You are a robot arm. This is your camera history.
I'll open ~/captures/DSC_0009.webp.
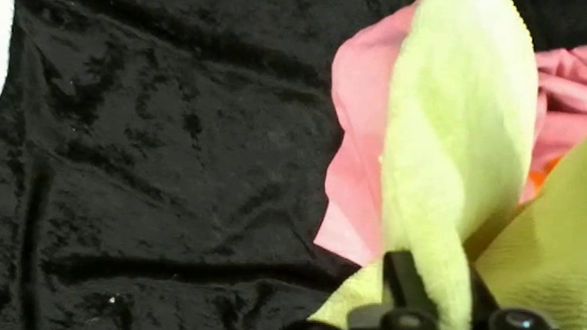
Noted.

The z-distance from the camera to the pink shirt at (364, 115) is 326mm.
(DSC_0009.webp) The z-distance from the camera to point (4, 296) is 506mm.
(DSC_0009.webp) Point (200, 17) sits 385mm from the camera.
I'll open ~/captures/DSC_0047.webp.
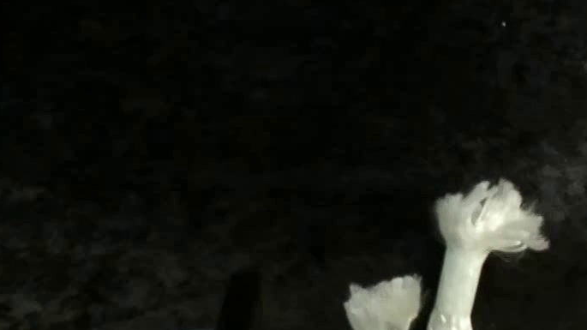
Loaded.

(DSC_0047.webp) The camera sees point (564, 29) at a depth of 191mm.
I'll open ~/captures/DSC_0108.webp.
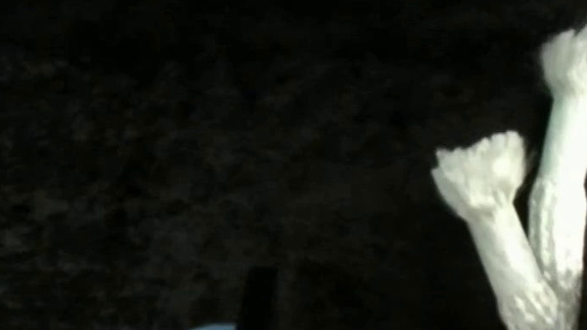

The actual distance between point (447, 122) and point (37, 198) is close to 118mm.
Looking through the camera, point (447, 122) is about 167mm away.
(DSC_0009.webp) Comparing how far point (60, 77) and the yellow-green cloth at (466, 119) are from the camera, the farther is point (60, 77).
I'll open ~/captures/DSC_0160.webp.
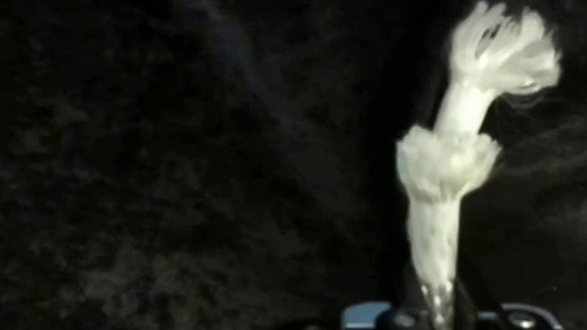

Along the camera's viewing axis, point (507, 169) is 178mm out.
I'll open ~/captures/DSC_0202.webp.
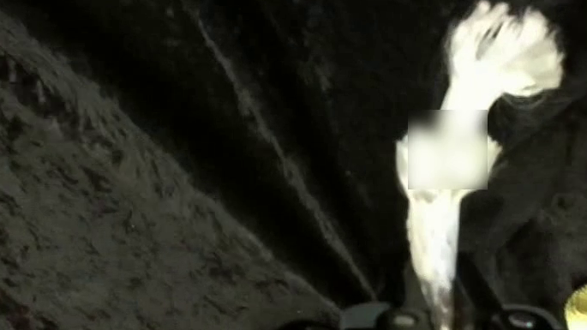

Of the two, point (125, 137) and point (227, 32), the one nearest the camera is point (227, 32).
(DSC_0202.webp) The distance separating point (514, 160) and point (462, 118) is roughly 76mm.
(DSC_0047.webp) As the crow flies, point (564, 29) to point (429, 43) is 40mm.
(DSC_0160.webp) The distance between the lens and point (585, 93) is 173mm.
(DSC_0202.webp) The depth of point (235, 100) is 278mm.
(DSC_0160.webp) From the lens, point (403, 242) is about 182mm away.
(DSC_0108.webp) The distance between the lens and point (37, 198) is 185mm.
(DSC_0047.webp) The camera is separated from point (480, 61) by 195mm.
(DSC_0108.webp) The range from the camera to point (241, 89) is 175mm.
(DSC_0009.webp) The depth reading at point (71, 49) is 409mm.
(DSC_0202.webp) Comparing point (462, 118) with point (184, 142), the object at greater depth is point (184, 142).
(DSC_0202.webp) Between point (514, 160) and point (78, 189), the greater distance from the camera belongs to point (78, 189).
